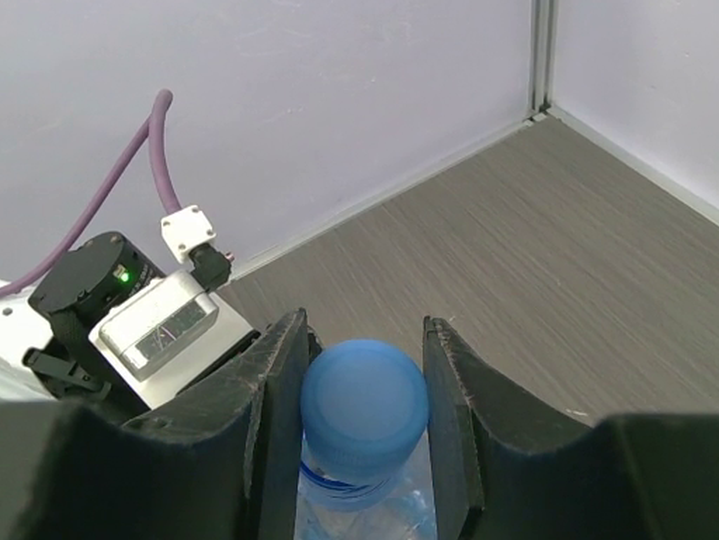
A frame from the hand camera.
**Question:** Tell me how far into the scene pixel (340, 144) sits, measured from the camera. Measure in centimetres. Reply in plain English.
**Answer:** The depth of pixel (340, 144) is 84.0 centimetres.

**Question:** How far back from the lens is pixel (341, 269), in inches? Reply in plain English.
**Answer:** Pixel (341, 269) has a depth from the camera of 31.2 inches.

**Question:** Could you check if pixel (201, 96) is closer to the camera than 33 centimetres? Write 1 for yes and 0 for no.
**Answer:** 0

